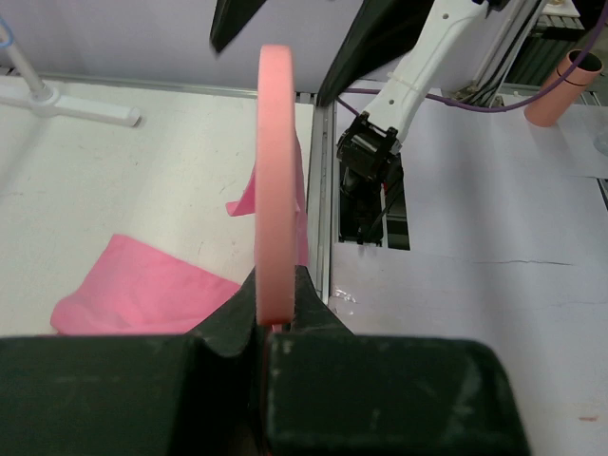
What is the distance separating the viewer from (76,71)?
79.8cm

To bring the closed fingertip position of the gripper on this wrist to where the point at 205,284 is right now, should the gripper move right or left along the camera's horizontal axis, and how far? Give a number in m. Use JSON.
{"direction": "left", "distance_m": 0.126}

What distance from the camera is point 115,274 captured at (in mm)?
537

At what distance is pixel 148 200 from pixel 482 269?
54.7cm

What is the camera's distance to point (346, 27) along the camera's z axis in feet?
2.271

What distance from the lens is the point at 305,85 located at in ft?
2.609

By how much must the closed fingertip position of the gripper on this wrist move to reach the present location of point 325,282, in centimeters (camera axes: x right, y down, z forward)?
(4.8, 5.9, 40.4)

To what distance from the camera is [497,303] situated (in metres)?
0.556

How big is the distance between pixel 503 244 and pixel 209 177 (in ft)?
1.655

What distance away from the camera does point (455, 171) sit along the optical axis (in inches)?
26.93

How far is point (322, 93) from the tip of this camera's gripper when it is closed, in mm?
107

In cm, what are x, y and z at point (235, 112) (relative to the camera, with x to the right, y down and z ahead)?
(-12.1, -23.2, 72.7)

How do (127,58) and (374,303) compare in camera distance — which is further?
(127,58)

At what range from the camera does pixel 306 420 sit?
0.031 m

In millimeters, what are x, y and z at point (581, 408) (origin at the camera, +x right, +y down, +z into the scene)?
(375, 233, 485)

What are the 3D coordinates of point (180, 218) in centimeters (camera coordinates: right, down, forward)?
(-18.6, -2.0, 59.4)

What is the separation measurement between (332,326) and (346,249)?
505 millimetres

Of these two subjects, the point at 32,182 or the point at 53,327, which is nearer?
the point at 53,327

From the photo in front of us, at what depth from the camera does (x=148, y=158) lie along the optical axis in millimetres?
654

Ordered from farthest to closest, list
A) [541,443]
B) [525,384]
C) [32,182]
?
[32,182]
[525,384]
[541,443]

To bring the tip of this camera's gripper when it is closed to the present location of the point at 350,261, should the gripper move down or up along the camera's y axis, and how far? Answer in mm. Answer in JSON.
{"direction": "down", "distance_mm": 30}

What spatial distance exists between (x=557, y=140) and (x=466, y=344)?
89.3cm

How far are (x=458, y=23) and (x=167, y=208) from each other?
0.480m

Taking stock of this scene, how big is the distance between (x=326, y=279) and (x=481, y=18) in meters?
0.395

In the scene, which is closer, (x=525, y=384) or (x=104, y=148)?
(x=525, y=384)

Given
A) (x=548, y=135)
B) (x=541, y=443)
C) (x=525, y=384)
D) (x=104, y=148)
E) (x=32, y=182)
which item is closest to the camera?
(x=541, y=443)

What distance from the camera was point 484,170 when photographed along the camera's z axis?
689mm
